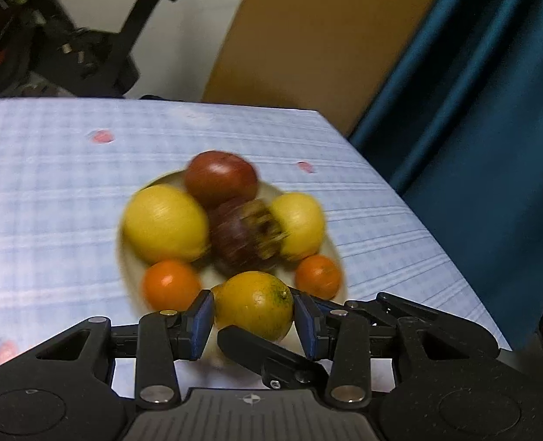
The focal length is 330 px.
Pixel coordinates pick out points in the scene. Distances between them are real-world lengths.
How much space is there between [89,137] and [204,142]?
13.5 centimetres

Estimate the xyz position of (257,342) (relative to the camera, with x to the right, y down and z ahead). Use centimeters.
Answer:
(-0.5, 5.0, 12.7)

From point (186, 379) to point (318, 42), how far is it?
56.7 centimetres

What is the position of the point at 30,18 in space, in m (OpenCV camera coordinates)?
(-0.739, -0.630, 0.647)

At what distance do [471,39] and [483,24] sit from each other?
0.04m

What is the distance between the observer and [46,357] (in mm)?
65

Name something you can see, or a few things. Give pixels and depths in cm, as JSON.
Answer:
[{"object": "exercise bike", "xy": [84, 41], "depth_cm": 65.1}, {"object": "checked tablecloth", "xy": [19, 189], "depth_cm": 21.6}]

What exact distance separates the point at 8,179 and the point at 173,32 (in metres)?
1.01

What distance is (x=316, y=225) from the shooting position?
10.53 inches

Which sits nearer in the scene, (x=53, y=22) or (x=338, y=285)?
(x=338, y=285)

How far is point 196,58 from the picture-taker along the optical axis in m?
1.09

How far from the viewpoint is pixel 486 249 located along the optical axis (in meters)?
0.46

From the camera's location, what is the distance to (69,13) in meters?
0.82

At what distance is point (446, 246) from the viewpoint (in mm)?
524

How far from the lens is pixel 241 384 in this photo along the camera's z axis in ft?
0.62

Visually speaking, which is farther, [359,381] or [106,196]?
[106,196]

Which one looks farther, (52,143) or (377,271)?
(377,271)

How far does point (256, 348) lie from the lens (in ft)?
0.41
